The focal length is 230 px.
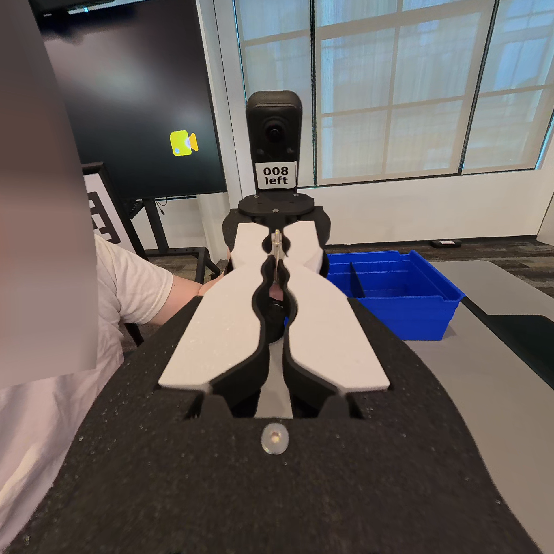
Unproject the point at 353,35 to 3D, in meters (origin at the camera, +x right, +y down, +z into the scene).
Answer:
(0.715, -2.254, 2.171)

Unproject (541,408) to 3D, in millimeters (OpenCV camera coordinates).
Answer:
(342, 170, 301)

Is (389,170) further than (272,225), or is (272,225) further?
(389,170)

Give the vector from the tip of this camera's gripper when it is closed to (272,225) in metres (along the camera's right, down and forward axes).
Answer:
(-0.003, -0.036, 0.068)

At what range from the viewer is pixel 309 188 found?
2717mm

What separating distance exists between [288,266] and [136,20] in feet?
6.240

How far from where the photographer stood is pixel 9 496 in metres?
0.223

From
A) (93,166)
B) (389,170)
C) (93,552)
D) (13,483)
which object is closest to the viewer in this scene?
(93,552)

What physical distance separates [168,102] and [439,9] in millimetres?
2526

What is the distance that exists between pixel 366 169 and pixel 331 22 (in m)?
1.331

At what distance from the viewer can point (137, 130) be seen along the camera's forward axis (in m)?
1.458

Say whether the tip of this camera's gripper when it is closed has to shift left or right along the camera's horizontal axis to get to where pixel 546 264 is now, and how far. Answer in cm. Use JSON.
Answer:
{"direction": "right", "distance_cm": 246.5}

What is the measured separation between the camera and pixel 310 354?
2.80 inches

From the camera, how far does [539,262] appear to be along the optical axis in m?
2.189

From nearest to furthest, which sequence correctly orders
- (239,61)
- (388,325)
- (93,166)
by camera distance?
(388,325), (93,166), (239,61)

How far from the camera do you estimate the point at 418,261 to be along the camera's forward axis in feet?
1.704

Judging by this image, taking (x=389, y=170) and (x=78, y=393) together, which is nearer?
(x=78, y=393)

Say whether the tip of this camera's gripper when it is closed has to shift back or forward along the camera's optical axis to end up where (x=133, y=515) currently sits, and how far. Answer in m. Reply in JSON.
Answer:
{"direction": "back", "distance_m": 0.104}

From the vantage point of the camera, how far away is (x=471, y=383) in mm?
341

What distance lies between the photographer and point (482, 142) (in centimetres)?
239.9

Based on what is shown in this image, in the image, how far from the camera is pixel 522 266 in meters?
2.131

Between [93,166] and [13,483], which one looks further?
[93,166]

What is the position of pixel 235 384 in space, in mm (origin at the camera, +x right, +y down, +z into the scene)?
(-12, 31, 66)

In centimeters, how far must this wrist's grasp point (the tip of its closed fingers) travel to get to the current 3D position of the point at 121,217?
74.2

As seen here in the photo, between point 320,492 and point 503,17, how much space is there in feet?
11.765

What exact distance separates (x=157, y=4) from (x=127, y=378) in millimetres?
1908

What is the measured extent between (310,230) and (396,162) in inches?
117.37
